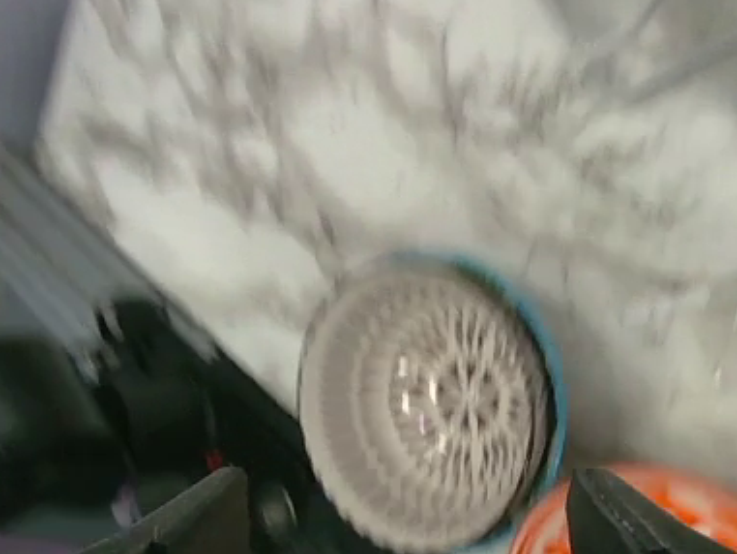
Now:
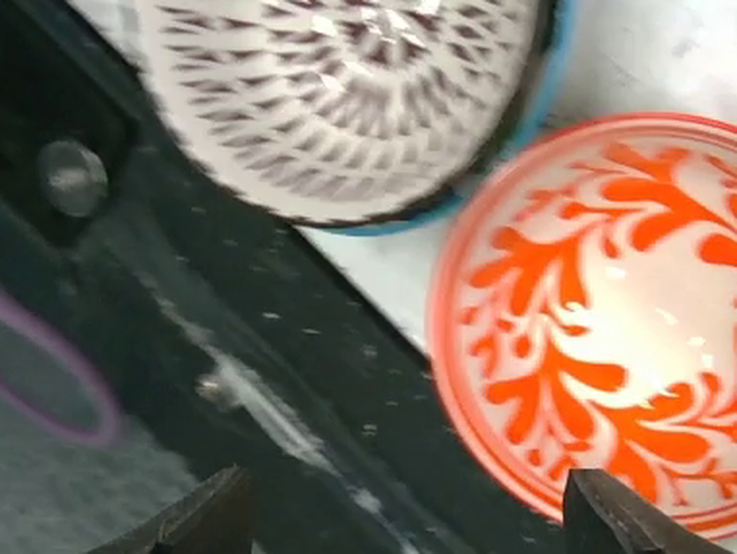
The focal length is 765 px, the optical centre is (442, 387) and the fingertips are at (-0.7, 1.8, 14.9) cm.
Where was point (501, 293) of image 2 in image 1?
out of view
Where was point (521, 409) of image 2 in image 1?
out of view
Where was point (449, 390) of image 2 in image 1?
out of view
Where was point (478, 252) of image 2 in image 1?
out of view
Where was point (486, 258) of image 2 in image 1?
out of view
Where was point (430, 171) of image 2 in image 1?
[492, 511]
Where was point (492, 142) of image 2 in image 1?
[532, 485]
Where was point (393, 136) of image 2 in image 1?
[474, 484]
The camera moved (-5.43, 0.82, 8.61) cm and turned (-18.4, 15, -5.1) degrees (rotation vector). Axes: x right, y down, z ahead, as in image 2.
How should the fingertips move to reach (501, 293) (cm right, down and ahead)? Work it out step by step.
Same point in image 1: out of view, so can't triangulate
Depth by eye ≈ 22.3 cm
Right of the camera = (x - centre x) × depth / focal length = (501 - 442) × 22.3 / 765 = 1.7 cm
Down from the camera = (y - centre y) × depth / focal length = (293 - 387) × 22.3 / 765 = -2.7 cm
Offset = (right, down, depth) - fingertips = (1.7, -2.7, 22.3) - (-0.7, 1.8, 14.9) = (2.4, -4.5, 7.4) cm
If I closed now, would that point be between the fingertips? no
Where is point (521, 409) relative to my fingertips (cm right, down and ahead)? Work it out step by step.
Same point in image 1: out of view, so can't triangulate
Depth by eye ≈ 22.8 cm
Right of the camera = (x - centre x) × depth / focal length = (521 - 442) × 22.8 / 765 = 2.4 cm
Down from the camera = (y - centre y) × depth / focal length = (409 - 387) × 22.8 / 765 = 0.7 cm
Offset = (right, down, depth) - fingertips = (2.4, 0.7, 22.8) - (-0.7, 1.8, 14.9) = (3.1, -1.1, 7.9) cm
If I closed now, would that point be between the fingertips? no
